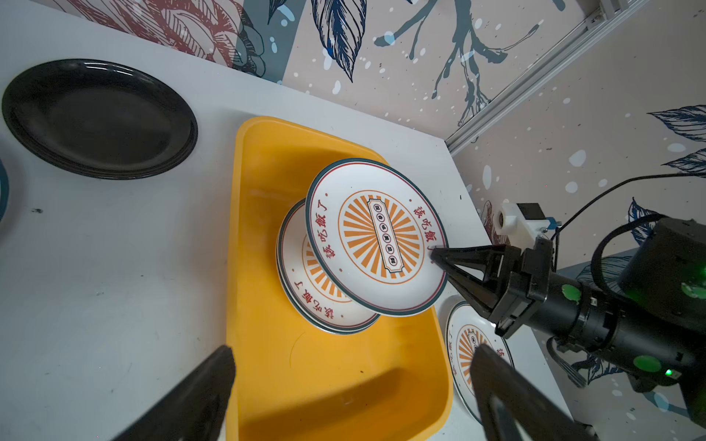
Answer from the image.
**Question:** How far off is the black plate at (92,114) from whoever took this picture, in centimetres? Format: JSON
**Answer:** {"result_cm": 27.0}

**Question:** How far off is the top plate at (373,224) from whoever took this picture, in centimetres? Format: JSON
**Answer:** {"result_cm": 28.4}

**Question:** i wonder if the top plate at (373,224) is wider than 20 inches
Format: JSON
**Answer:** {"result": false}

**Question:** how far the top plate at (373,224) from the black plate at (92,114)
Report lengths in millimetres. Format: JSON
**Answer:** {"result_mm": 329}

